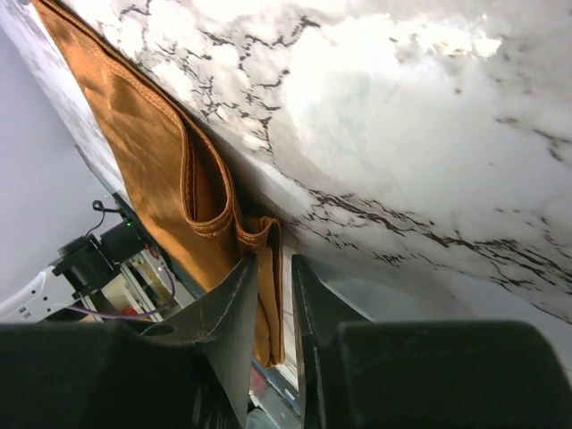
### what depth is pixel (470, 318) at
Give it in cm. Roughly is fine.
9 cm

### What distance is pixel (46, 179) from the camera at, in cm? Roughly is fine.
75 cm

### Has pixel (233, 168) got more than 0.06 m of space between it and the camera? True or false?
true

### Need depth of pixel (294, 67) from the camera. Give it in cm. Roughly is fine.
9 cm

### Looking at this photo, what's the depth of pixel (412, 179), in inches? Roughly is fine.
3 in

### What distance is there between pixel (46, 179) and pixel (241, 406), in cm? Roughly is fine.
84 cm

